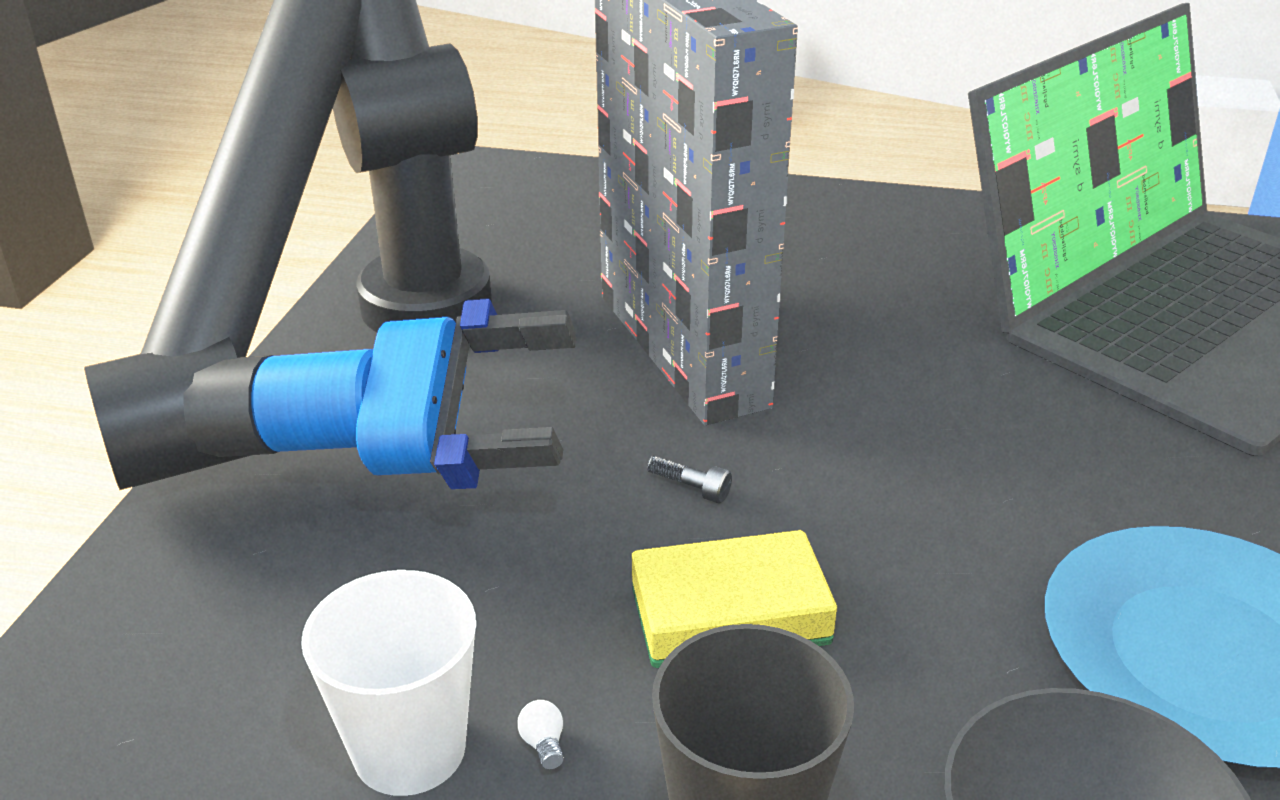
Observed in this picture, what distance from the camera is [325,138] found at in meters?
3.228

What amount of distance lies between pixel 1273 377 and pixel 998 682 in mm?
393

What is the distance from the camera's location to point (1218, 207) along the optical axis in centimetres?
287.6

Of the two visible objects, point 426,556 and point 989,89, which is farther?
point 989,89

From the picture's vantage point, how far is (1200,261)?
3.528 ft

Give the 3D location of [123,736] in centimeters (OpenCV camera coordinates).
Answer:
(-27.8, 18.1, 67.5)

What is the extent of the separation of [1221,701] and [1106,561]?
0.356 ft

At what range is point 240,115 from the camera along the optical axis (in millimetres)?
852

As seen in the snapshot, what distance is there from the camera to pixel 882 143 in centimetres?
318.3

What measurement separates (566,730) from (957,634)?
23.6 centimetres

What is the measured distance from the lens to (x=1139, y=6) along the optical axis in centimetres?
303.0

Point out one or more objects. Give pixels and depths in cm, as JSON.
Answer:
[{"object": "laptop", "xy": [1128, 234], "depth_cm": 107.4}, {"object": "bulb", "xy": [543, 731], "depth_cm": 65.2}]

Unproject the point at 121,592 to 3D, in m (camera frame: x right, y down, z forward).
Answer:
(-0.316, 0.117, 0.766)

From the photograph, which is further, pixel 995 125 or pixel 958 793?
pixel 995 125

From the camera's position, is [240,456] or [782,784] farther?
[240,456]

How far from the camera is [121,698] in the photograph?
69.7 centimetres

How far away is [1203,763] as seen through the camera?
61.4 centimetres

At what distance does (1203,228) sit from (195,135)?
2.745 meters
